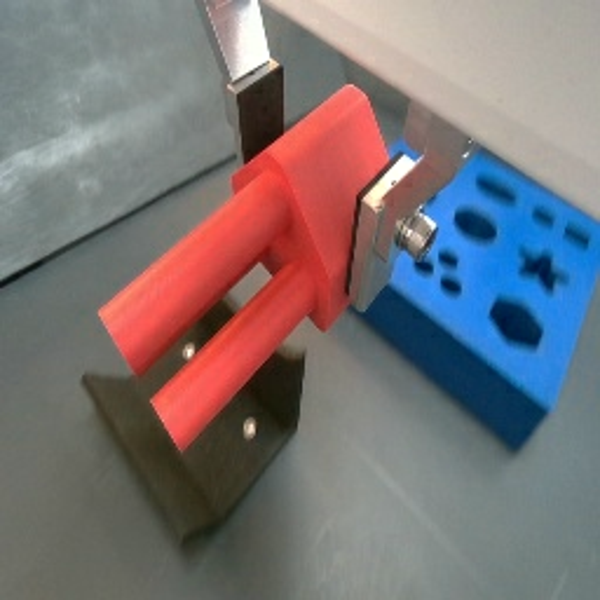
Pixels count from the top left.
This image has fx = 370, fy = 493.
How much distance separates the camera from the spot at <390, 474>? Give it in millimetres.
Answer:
~276 millimetres
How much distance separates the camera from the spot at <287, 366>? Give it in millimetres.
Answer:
~248 millimetres
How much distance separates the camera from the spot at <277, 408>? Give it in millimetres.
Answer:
~283 millimetres
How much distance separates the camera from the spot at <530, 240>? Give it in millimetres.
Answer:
~359 millimetres
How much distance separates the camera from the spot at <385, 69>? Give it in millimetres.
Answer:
~78 millimetres
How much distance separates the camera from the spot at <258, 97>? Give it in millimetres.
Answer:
~139 millimetres
